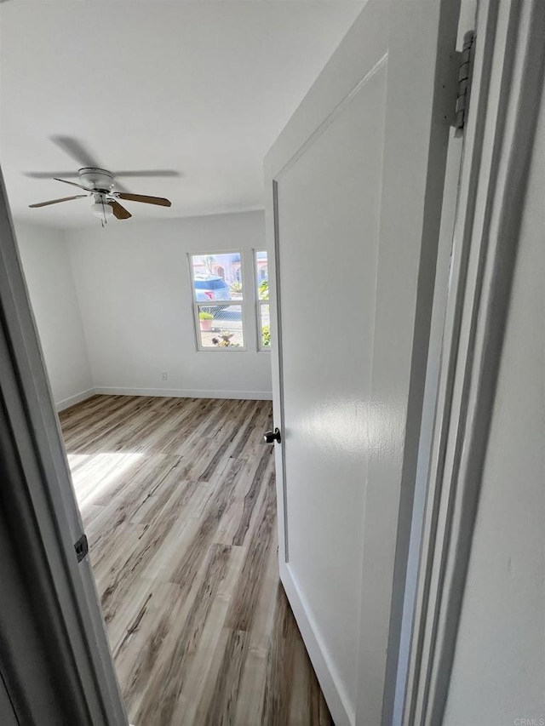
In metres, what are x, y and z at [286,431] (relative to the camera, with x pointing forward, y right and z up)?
(1.26, 0.06, -0.29)

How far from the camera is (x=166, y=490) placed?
7.77ft

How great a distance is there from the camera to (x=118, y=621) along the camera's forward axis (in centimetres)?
144

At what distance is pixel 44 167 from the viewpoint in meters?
2.04

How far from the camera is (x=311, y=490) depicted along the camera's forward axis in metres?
1.06

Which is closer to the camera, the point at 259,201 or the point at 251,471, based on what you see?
the point at 251,471

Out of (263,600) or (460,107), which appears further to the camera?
(263,600)

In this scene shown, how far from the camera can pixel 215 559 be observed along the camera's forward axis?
1749mm

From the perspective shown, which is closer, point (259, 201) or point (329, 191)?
point (329, 191)

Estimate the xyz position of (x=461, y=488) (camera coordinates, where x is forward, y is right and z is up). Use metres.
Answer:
(0.46, 0.29, -0.19)

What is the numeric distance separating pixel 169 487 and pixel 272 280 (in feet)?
6.53

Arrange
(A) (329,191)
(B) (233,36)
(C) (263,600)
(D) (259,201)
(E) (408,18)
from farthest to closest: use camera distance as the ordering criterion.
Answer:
(D) (259,201) > (C) (263,600) > (B) (233,36) > (A) (329,191) > (E) (408,18)

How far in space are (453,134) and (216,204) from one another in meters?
3.29

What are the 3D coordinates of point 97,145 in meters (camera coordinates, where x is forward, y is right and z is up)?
(1.79, -1.05, 1.31)

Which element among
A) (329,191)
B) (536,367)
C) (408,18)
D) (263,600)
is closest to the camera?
(536,367)

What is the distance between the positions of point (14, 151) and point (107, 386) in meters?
3.36

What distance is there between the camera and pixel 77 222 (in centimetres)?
373

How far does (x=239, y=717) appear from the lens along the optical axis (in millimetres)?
1104

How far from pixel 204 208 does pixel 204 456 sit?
8.92 ft

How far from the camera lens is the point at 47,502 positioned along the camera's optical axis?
653 mm

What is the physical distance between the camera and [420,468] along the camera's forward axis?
0.56 meters

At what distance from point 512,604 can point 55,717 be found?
108 cm

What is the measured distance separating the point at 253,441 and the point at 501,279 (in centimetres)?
290
